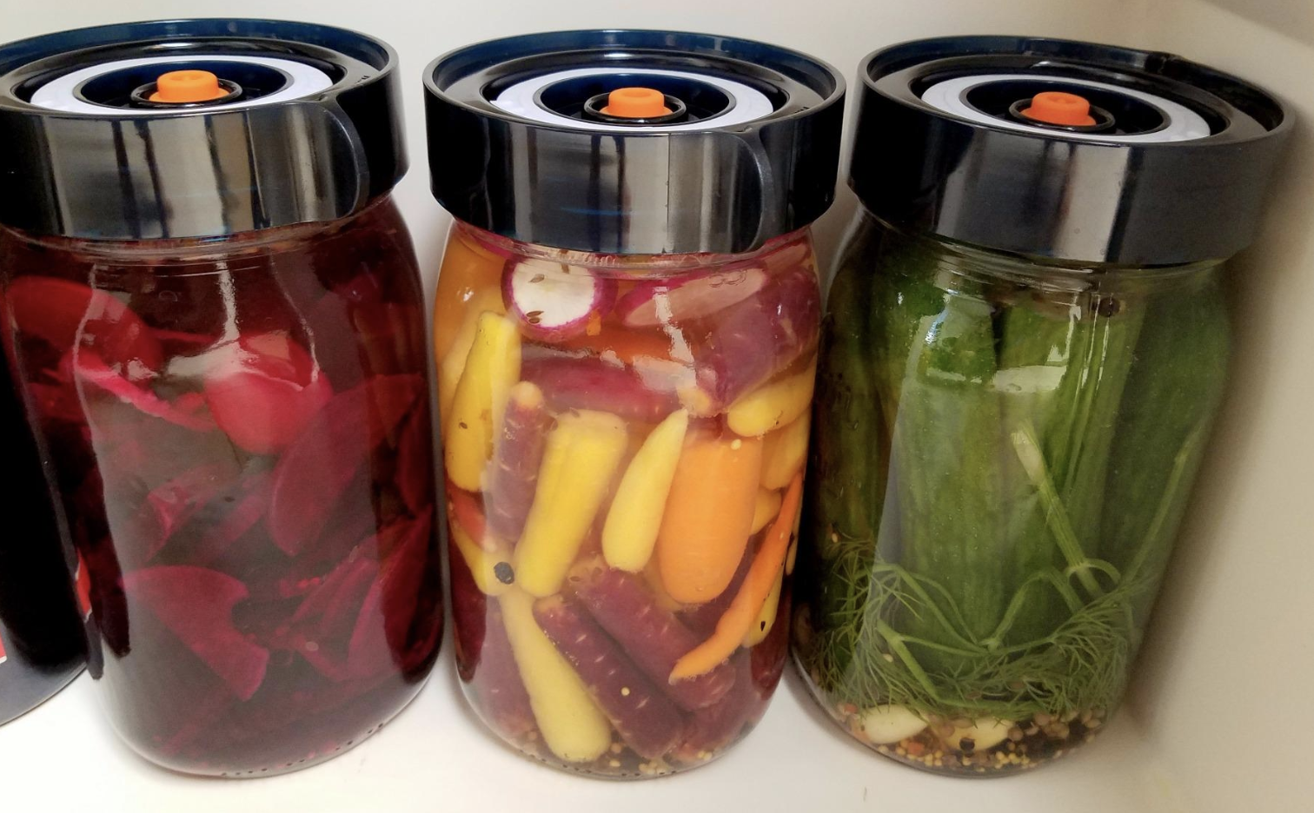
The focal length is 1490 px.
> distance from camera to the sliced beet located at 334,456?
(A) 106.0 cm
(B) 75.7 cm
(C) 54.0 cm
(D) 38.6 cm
D
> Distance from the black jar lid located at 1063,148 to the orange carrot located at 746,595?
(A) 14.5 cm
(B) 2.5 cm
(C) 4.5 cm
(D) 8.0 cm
A
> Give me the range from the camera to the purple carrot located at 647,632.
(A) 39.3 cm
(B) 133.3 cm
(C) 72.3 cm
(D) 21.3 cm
A
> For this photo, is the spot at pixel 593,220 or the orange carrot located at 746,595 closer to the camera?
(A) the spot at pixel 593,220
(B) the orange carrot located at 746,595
A
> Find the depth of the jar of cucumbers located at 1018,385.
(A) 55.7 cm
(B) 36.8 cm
B
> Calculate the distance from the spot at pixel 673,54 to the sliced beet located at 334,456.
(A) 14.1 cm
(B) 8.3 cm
A
